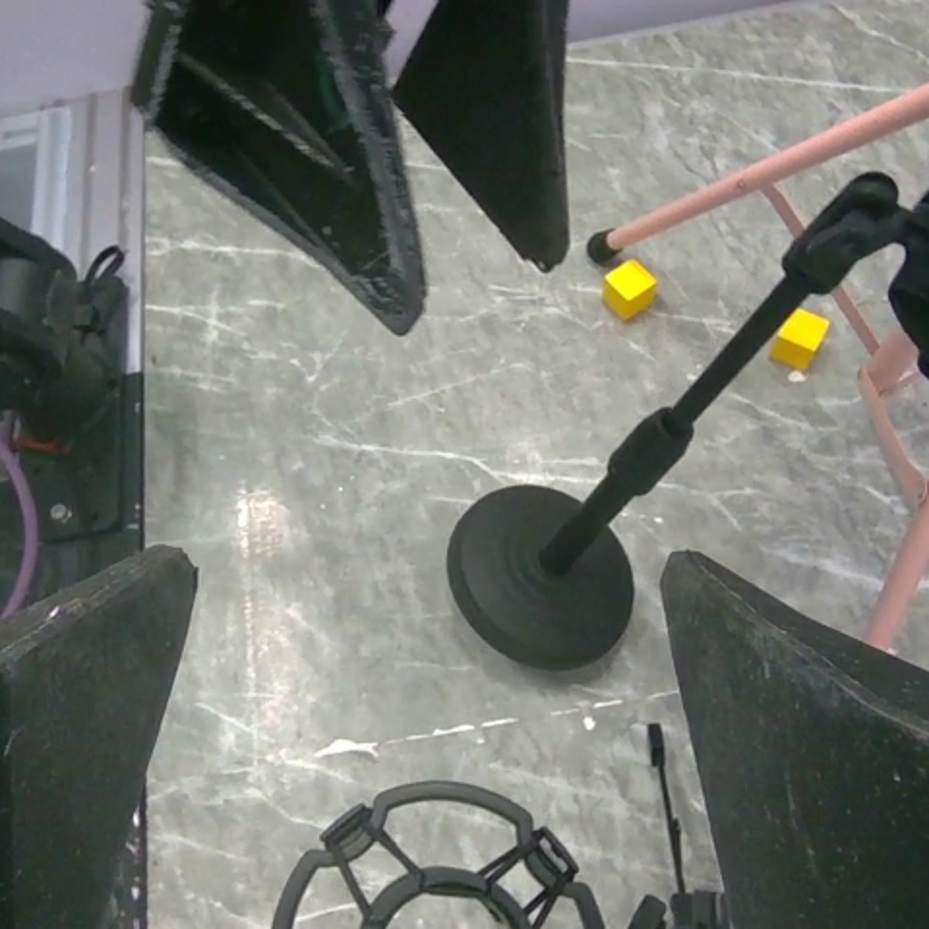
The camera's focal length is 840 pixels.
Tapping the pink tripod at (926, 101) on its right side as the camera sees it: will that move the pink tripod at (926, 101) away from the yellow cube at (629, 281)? No
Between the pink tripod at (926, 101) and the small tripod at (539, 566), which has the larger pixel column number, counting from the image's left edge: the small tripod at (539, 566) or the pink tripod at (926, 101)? The pink tripod
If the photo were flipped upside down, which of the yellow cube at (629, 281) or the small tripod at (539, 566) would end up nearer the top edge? The small tripod
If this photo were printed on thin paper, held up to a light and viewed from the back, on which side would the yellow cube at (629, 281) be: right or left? Left
